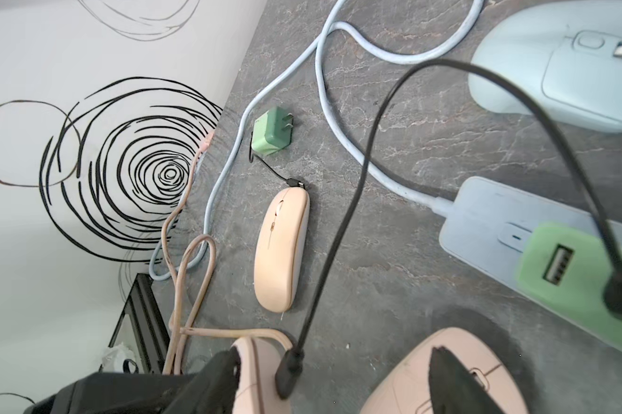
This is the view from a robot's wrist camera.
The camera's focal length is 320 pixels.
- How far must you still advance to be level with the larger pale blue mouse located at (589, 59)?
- 98 mm
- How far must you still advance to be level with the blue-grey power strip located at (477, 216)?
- 84 mm
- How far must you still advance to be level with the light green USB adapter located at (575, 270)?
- 16 mm
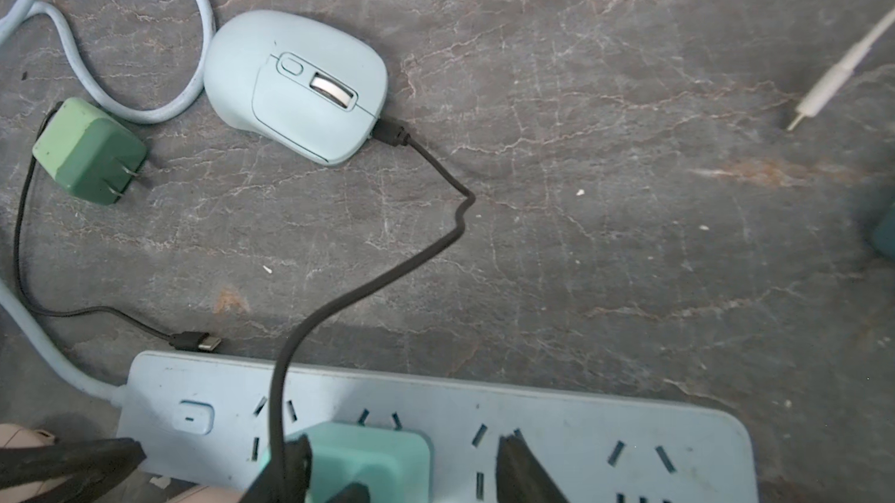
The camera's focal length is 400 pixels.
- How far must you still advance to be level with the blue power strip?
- 25 mm
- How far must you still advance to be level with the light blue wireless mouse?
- 124 mm
